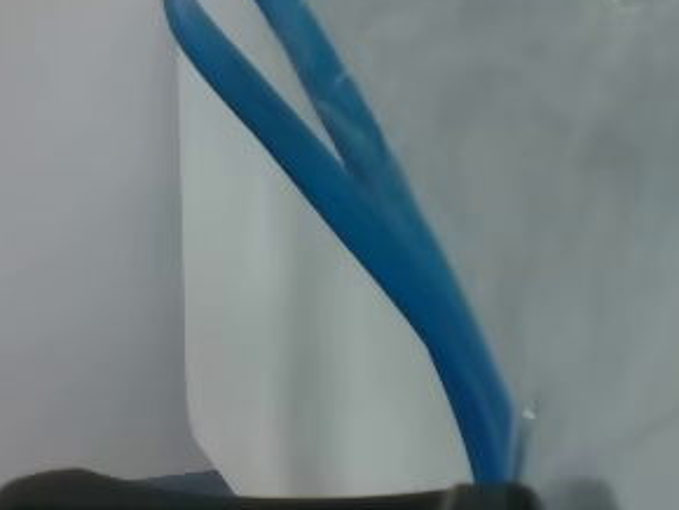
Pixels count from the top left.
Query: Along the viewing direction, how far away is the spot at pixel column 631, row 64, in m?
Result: 0.347
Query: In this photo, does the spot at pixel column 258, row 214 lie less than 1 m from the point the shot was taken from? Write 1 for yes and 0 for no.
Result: 1
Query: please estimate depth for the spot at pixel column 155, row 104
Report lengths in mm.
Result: 797
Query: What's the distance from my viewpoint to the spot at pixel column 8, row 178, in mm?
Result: 779
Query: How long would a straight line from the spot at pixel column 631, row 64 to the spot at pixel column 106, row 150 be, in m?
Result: 0.490
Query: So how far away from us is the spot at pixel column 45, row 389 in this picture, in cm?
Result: 81.1
